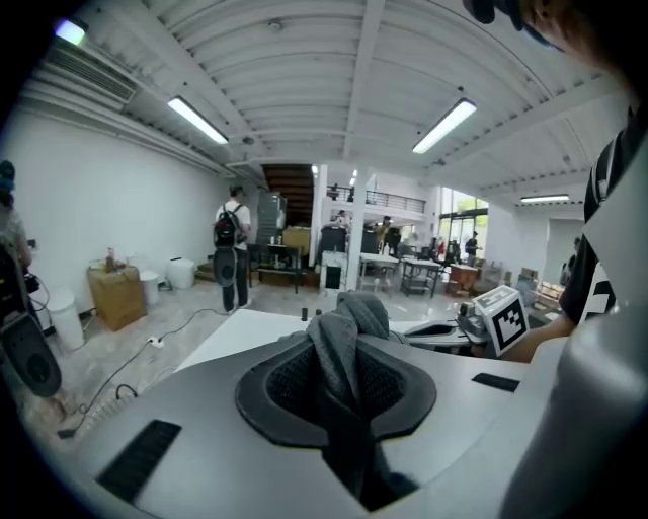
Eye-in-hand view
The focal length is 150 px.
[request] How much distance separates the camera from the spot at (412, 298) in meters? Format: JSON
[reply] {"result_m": 3.02}
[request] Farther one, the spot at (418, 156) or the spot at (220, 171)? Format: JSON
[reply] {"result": "spot at (220, 171)"}
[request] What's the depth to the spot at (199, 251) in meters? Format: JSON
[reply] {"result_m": 3.06}
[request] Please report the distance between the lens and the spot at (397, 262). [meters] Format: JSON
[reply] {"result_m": 2.86}
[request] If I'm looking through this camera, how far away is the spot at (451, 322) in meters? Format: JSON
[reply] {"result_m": 0.21}
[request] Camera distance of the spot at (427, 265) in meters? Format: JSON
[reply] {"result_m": 2.92}
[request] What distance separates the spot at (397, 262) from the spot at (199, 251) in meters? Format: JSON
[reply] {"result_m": 4.47}
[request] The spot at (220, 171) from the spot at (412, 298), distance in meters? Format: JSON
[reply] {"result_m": 5.37}
